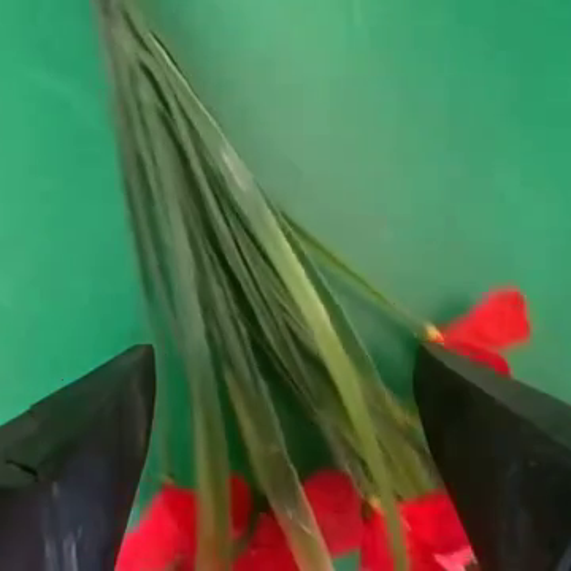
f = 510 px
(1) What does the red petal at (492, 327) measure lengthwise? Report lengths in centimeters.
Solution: 2.0 cm
